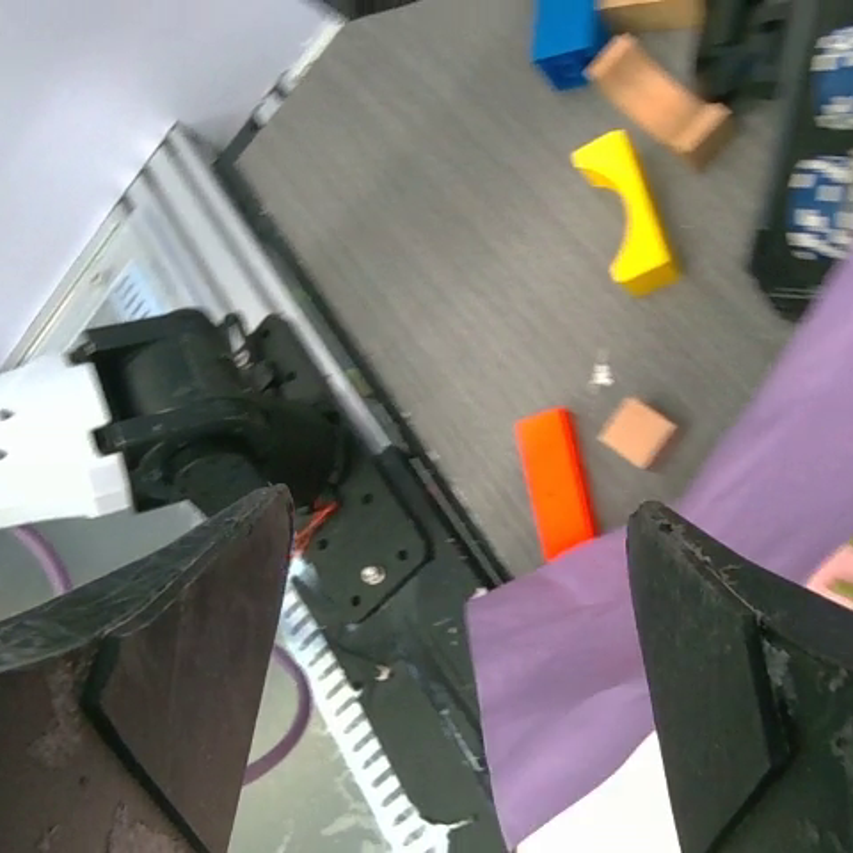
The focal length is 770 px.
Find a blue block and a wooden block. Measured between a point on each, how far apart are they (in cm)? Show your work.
Blue block: at (578, 36), depth ~ 38.2 cm
Wooden block: at (640, 430), depth ~ 34.2 cm
Offset across the image ~ 19.8 cm
Depth offset = 38.2 - 34.2 = 4.0 cm
Distance = sqrt(offset across the image**2 + depth offset**2) = sqrt(19.8**2 + 4.0**2) = 20.2 cm
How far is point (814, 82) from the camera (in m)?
0.286
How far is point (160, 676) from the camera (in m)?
0.090
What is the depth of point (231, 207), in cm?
55.0
